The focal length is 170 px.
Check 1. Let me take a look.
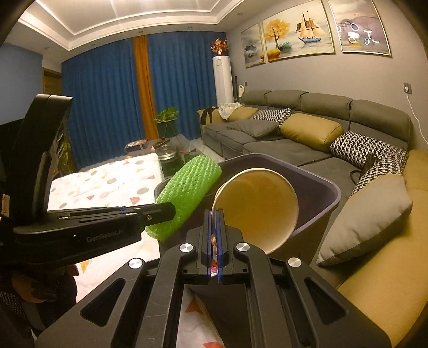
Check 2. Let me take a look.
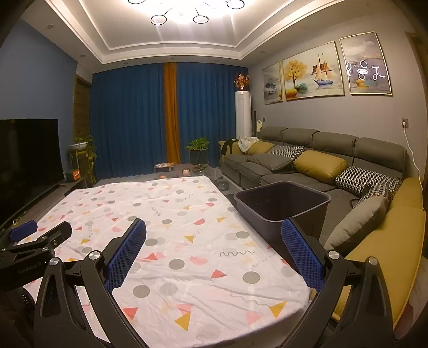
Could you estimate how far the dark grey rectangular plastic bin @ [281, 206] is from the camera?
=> Looks like 0.56 m.
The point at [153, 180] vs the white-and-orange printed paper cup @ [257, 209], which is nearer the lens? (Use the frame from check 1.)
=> The white-and-orange printed paper cup @ [257, 209] is nearer the lens.
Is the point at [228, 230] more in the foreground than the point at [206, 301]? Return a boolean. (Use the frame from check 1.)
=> true
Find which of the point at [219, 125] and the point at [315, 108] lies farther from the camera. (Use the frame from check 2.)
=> The point at [219, 125] is further away.
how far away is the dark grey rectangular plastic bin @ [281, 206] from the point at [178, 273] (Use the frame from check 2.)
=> roughly 0.43 m
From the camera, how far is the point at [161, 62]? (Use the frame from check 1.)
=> 2.53 m or so.
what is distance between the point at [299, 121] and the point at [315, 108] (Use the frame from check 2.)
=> Around 0.39 m, point to point.
